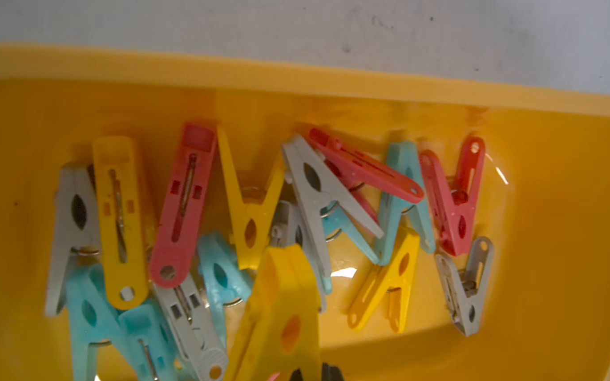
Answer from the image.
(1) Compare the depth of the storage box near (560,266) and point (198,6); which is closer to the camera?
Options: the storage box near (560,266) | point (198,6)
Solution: point (198,6)
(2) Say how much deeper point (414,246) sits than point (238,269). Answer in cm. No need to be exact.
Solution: 2cm
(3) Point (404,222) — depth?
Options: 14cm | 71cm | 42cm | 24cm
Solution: 14cm
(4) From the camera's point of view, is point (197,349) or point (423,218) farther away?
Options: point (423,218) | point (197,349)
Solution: point (423,218)
